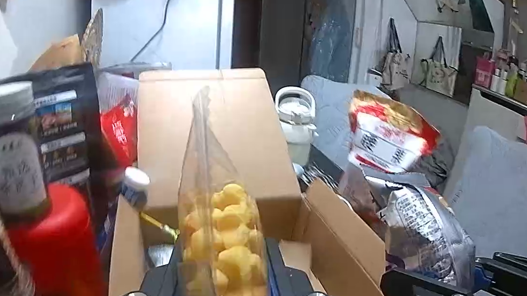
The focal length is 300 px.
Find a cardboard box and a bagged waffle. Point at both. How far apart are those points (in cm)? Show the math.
Cardboard box: at (327, 240), depth ≈ 35.8 cm
Bagged waffle: at (223, 267), depth ≈ 8.1 cm
Offset across the image ≈ 15.0 cm
Depth offset = 35.8 − 8.1 = 27.7 cm
Distance = √(offset across the image² + depth offset²) = √(15.0² + 27.7²) = 31.5 cm
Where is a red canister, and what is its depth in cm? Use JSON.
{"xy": [57, 246], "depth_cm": 23.3}
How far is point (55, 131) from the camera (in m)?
0.312
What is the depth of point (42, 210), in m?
0.227
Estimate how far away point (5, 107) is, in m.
0.176
